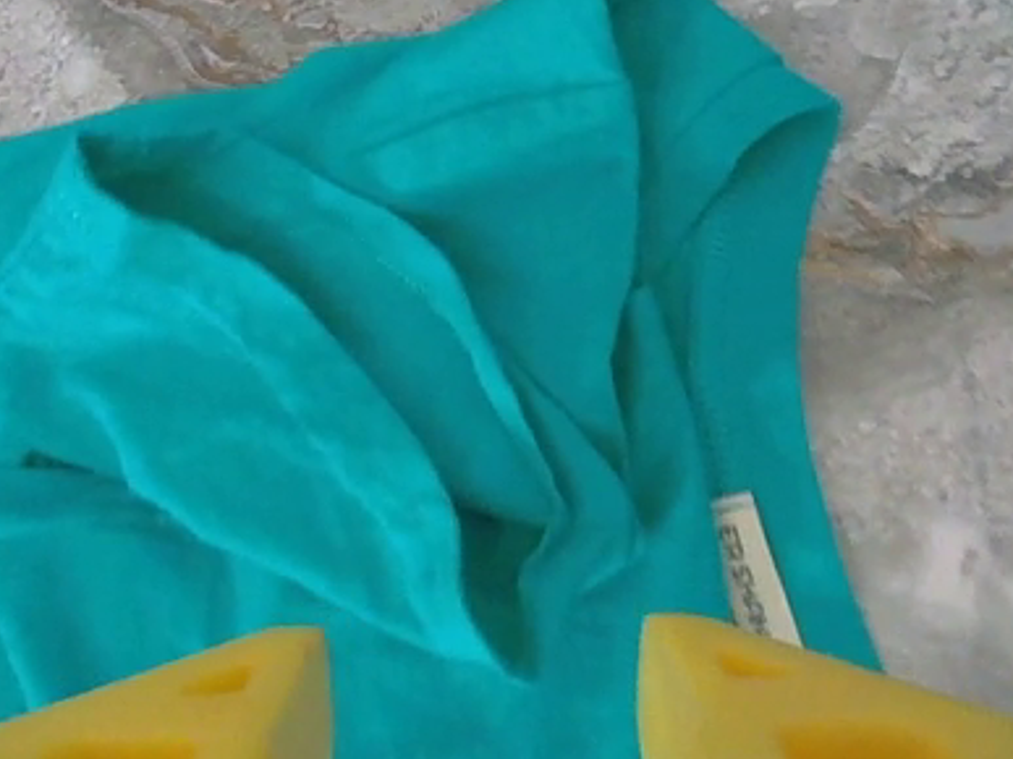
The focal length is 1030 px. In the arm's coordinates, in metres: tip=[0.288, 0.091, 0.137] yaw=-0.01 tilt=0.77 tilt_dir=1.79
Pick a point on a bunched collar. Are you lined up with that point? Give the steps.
Bunched collar: pixel (537, 469)
Going straight down, the gripper lands at: (610, 636)
Gap right in the image ≈ -0.011 m
Gap up in the image ≈ 0.032 m
Image right, in the arm's axes = (cos(yaw), sin(yaw)) = (cos(-0.01), sin(-0.01)) = (1.000, -0.010)
Image up, in the arm's axes = (-sin(yaw), cos(yaw)) = (0.010, 1.000)
Move = gap right · image right + gap up · image up = -0.011 · (1.000, -0.010) + 0.032 · (0.010, 1.000) = (-0.011, 0.032) m
Goal = tip + move = (0.288, 0.091) + (-0.011, 0.032) = (0.277, 0.123) m
Distance to move = √((-0.011)² + 0.032²) = 0.034 m
Lined up (within 0.02 m)? 0.034 ≥ 0.02, so no
